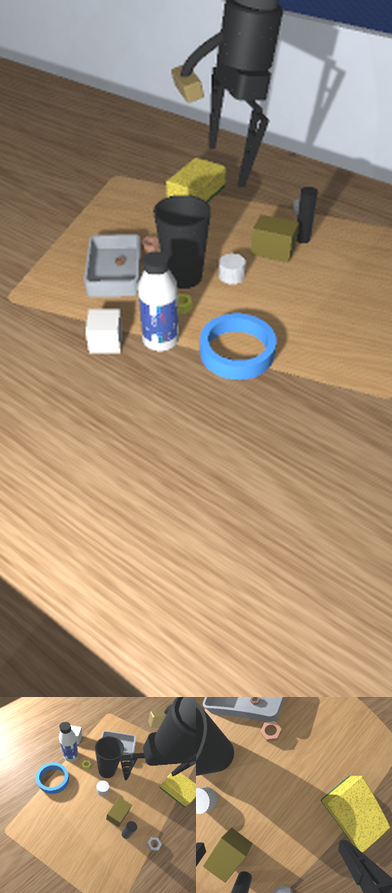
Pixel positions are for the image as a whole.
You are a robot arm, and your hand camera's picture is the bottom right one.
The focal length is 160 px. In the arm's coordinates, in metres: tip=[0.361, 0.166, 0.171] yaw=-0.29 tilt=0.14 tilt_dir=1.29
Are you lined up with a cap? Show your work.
Cap: at (202, 800)
Where the gripper would land: (275, 814)
Offset right in the image ≈ -0.101 m
Offset up in the image ≈ 0.030 m
Image right, in the arm's axes = (cos(yaw), sin(yaw)) = (cos(-0.29), sin(-0.29)) = (0.958, -0.286)
Image up, in the arm's axes = (-sin(yaw), cos(yaw)) = (0.286, 0.958)
Move = offset right × image right + offset up × image up = -0.101 × (0.958, -0.286) + 0.030 × (0.286, 0.958) = (-0.088, 0.058) m
New position = tip + move = (0.361, 0.166) + (-0.088, 0.058) = (0.273, 0.224) m
Length of the move = √((-0.088)² + 0.058²) = 0.105 m
Lined up (within 0.02 m)? 0.105 ≥ 0.02, so no
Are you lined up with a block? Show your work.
Block: at (228, 854)
Where the gripper would land: (275, 814)
Offset right in the image ≈ -0.063 m
Offset up in the image ≈ -0.041 m
Image right, in the arm's axes = (cos(yaw), sin(yaw)) = (cos(-0.29), sin(-0.29)) = (0.958, -0.286)
Image up, in the arm's axes = (-sin(yaw), cos(yaw)) = (0.286, 0.958)
Move = offset right × image right + offset up × image up = -0.063 × (0.958, -0.286) + (-0.041) × (0.286, 0.958) = (-0.072, -0.021) m
New position = tip + move = (0.361, 0.166) + (-0.072, -0.021) = (0.289, 0.145) m
Length of the move = √((-0.072)² + (-0.021)²) = 0.075 m
Lined up (within 0.02 m)? 0.075 ≥ 0.02, so no
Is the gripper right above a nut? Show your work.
Nut: at (270, 725)
Where the gripper would land: (275, 814)
Offset right in the image ≈ -0.003 m
Offset up in the image ≈ 0.130 m
Image right, in the arm's axes = (cos(yaw), sin(yaw)) = (cos(-0.29), sin(-0.29)) = (0.958, -0.286)
Image up, in the arm's axes = (-sin(yaw), cos(yaw)) = (0.286, 0.958)
Move = offset right × image right + offset up × image up = -0.003 × (0.958, -0.286) + 0.130 × (0.286, 0.958) = (0.034, 0.125) m
New position = tip + move = (0.361, 0.166) + (0.034, 0.125) = (0.395, 0.291) m
Length of the move = √(0.034² + 0.125²) = 0.130 m
Lined up (within 0.02 m)? 0.130 ≥ 0.02, so no
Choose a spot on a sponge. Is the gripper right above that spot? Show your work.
Sponge: at (356, 812)
Where the gripper would land: (275, 814)
Offset right in the image ≈ 0.107 m
Offset up in the image ≈ 0.011 m
Image right, in the arm's axes = (cos(yaw), sin(yaw)) = (cos(-0.29), sin(-0.29)) = (0.958, -0.286)
Image up, in the arm's axes = (-sin(yaw), cos(yaw)) = (0.286, 0.958)
Move = offset right × image right + offset up × image up = 0.107 × (0.958, -0.286) + 0.011 × (0.286, 0.958) = (0.106, -0.020) m
New position = tip + move = (0.361, 0.166) + (0.106, -0.020) = (0.467, 0.146) m
Length of the move = √(0.106² + (-0.020)²) = 0.108 m
Lined up (within 0.02 m)? 0.108 ≥ 0.02, so no
